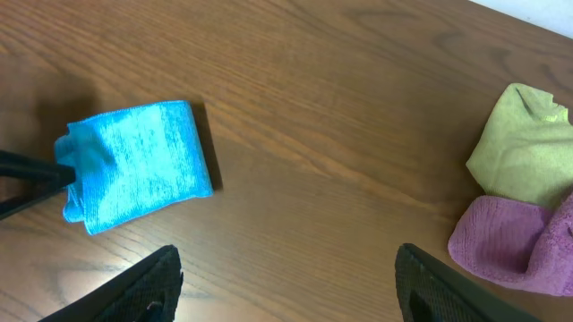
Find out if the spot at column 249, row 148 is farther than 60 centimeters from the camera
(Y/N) N.
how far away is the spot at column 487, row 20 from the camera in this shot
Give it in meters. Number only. 0.445
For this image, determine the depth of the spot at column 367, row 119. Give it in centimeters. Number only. 39.3
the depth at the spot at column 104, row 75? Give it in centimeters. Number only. 37.7
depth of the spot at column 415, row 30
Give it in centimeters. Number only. 43.0
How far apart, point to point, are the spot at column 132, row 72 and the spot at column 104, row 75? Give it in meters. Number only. 0.035
